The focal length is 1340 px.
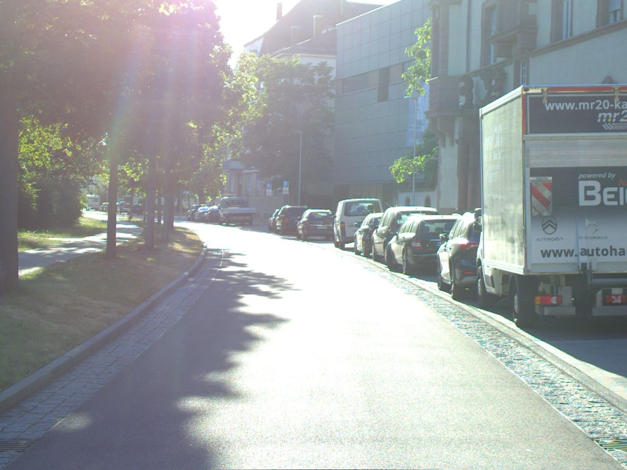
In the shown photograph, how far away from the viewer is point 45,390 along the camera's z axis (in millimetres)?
11329

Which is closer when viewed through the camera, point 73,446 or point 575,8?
point 73,446

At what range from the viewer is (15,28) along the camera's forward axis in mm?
17439

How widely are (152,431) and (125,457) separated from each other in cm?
96

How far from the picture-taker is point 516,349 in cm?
1553

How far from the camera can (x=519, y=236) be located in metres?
17.6

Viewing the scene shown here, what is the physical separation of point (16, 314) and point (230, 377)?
4965mm

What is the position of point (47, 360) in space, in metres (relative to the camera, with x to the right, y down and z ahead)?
(-2.56, 1.20, 12.92)

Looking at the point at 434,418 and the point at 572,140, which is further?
the point at 572,140

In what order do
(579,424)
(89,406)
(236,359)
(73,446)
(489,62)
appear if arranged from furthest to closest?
(489,62) > (236,359) > (89,406) > (579,424) > (73,446)

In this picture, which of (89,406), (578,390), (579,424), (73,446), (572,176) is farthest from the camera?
(572,176)

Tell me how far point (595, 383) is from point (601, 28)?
2912cm

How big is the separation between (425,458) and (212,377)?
4.27m

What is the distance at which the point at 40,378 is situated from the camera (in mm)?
11836

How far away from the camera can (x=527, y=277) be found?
1735 centimetres

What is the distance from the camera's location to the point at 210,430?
9.54 meters

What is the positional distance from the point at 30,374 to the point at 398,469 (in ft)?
15.6

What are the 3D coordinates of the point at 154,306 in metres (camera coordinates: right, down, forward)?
(-2.31, 1.03, 19.56)

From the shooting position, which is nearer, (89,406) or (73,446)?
(73,446)

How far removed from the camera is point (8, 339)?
13.9 meters

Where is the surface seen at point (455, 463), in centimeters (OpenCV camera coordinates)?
(89, 141, 837)

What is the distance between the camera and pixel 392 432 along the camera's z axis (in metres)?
9.43

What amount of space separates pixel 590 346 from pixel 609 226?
63.5 inches
